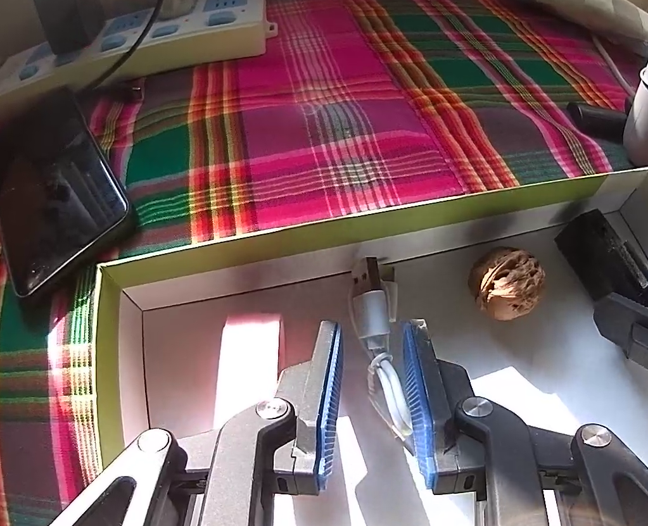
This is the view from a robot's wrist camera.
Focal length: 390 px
- Tell me how far into the scene point <483, 425> sits, measured from the camera. (in cm) No need to be exact.
- approximately 7 centimeters
- In this picture, how far from the camera is the phone at <56, 188> (cm)? No need to be exact.
- approximately 17 centimeters
- Checking: how far is point <643, 318> from my camera right now (cm)? No need to be exact.
- approximately 11 centimeters
- How much distance separates the camera from point <69, 76> (cm)? No need to be exact.
- approximately 22 centimeters
- What's the range from the camera to point <540, 363> (cm)? No need to be exact.
- approximately 13 centimeters
